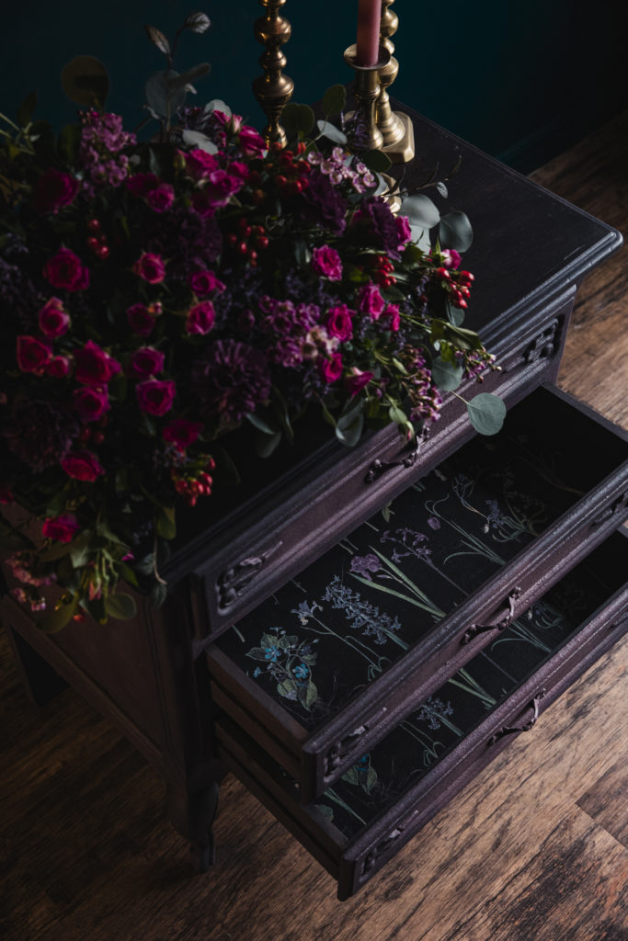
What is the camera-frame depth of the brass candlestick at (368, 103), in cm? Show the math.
Edges: (383, 48), (377, 150)
Actual size across the view ≈ 11.5 cm
Size in the image = √((383 − 377)² + (150 − 48)²) = 102 px
Focal length ≈ 1110 px
Depth = focal length × actual size ÷ size in the image = 1110 × 11.5 ÷ 102 = 125.1 cm
